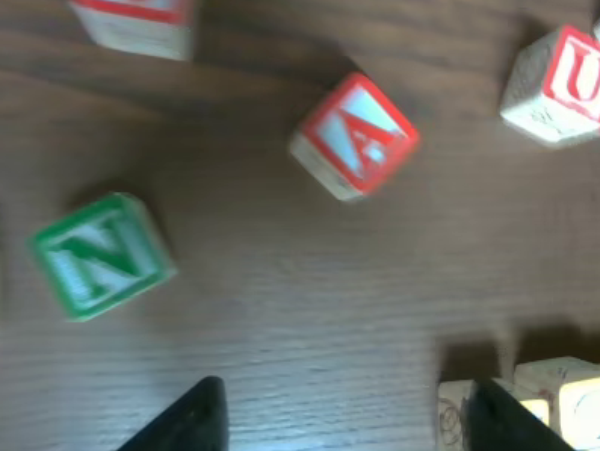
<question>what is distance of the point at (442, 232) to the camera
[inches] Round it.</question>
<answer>approximately 8 inches</answer>
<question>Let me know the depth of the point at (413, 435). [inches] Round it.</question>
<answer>approximately 7 inches</answer>
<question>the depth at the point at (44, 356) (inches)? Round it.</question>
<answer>approximately 7 inches</answer>
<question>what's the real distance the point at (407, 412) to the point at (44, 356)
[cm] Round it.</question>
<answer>approximately 13 centimetres</answer>
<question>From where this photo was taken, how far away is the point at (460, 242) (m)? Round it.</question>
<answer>approximately 0.20 metres</answer>
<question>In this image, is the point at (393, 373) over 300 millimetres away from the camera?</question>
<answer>nope</answer>
